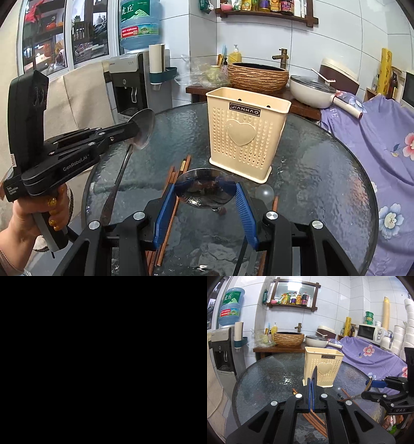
the steel spoon @ (314, 374) further than 10 inches from cam
Format: JSON -> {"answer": false}
Looking at this photo, would you say the cream perforated utensil holder @ (323, 367) is nearer to the camera than the purple floral cloth @ (368, 355)? Format: JSON -> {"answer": true}
the depth at the white pan @ (317, 340) (inches)? Format: JSON -> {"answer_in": 34.0}
Which is closer: the woven basin @ (289, 338), the spot at (316, 303)? Format: JSON -> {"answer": "woven basin @ (289, 338)"}
By what amount is the microwave @ (370, 332) deeper than the spot at (244, 383) (inches)? Format: JSON -> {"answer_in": 22.4}
Tell me the distance from the viewpoint to the spot at (372, 349). [inches] Format: JSON -> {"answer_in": 29.1}
What's the distance from my viewpoint to the spot at (284, 316) (inches)? Format: JSON -> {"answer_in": 40.5}
Answer this for the image: the spot at (254, 408) closer to the camera than the spot at (349, 339)? Format: JSON -> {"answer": true}
